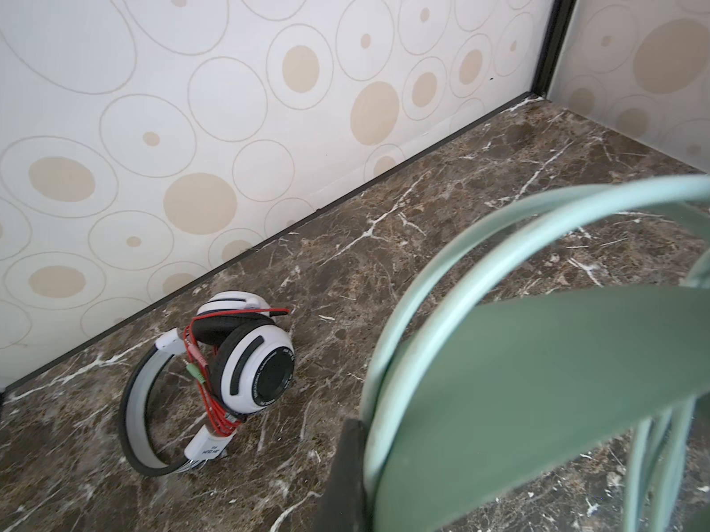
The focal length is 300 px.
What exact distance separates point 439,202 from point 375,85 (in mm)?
217

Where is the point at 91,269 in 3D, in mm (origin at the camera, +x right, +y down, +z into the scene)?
(-396, 5, 474)

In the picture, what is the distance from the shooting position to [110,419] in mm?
430

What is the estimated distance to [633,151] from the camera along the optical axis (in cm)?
49.9

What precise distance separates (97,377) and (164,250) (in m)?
0.200

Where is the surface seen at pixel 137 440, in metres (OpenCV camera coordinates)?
(-0.269, 0.203, 0.387)

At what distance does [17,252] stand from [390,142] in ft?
1.923

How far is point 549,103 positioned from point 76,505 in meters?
0.988

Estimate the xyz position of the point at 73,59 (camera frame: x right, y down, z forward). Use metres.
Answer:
(-0.294, -0.203, 0.329)

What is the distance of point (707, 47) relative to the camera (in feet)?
1.425

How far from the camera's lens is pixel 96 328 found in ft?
1.750

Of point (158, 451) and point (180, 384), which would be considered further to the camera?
point (180, 384)

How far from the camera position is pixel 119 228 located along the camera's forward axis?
45.7 centimetres

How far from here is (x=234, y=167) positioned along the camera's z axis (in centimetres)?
48.5

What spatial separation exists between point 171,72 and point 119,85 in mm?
57

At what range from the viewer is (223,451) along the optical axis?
1.232ft

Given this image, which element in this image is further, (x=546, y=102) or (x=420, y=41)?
(x=546, y=102)

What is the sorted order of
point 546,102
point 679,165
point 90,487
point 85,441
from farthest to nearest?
point 546,102 > point 679,165 > point 85,441 > point 90,487

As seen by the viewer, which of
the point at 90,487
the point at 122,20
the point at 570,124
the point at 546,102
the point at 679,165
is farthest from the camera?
the point at 546,102

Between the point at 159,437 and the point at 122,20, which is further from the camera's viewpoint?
the point at 159,437

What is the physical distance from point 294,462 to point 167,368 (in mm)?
240

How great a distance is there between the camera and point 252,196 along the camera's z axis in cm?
52.9

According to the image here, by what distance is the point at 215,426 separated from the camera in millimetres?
339
